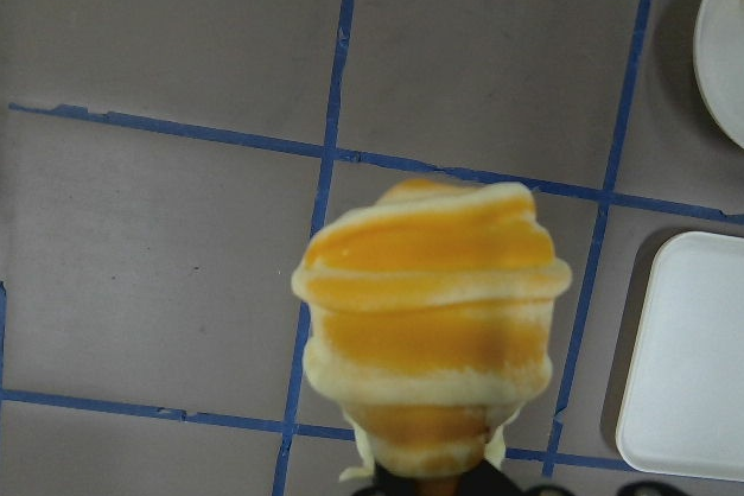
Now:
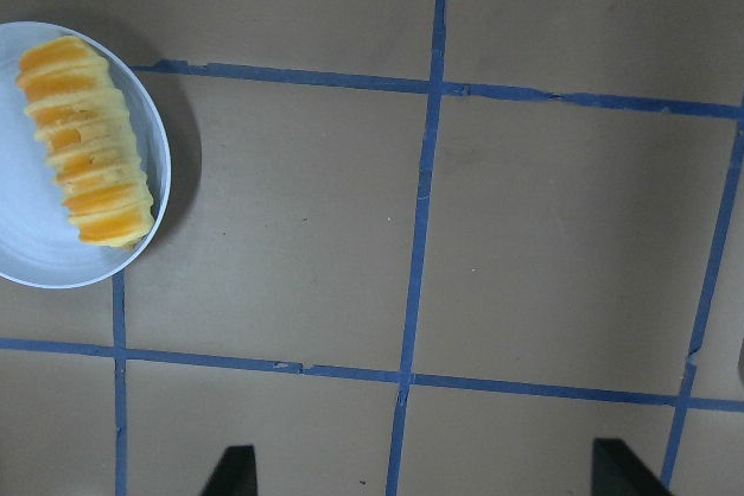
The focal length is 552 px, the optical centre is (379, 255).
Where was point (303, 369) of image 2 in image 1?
[186, 416]
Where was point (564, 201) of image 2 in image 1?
hidden
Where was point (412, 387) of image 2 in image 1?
[295, 437]
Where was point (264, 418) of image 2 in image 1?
[143, 464]
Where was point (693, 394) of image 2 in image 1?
[559, 450]
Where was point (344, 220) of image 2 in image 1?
[236, 271]
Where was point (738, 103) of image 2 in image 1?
[600, 187]
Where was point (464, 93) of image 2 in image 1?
[355, 159]
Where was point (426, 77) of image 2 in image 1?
[321, 143]
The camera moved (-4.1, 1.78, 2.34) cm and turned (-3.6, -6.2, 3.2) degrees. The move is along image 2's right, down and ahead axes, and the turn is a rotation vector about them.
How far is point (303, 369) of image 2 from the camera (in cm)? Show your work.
Same point in image 1: (186, 416)
Lens distortion: small
With the camera's turn undone = (186, 416) rotated by (3.6, 6.2, -3.2) degrees = (261, 383)
Shift in x = 261 − 303 = -42 px
Pixels from centre = 261 − 379 = -118 px
Depth = (focal length × move right − pixels from centre × move ahead) ÷ shift = (552 × (-4.1) − (-118) × 2.34) ÷ (-42) = (-2263.2 − (-276.12)) ÷ (-42) = -1987.08 ÷ (-42) = 47.3 cm
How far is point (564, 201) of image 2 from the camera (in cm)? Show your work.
Same point in image 1: hidden, so can't triangulate
Depth ≈ 43.6 cm
